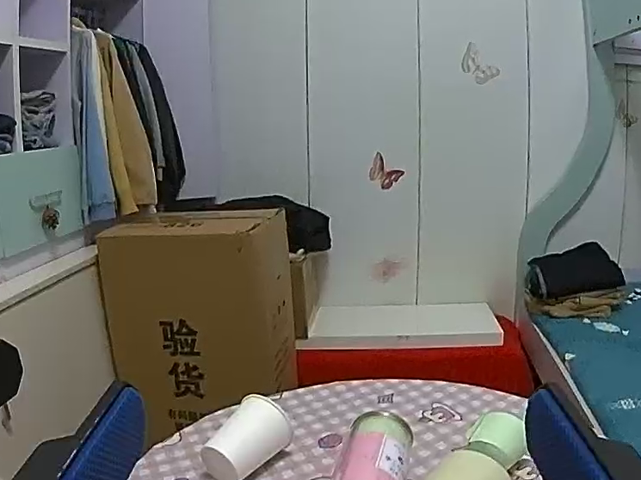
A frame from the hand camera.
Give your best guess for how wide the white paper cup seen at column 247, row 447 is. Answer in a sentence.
A grasp on the white paper cup seen at column 247, row 447 requires a jaw opening of about 2.5 inches.
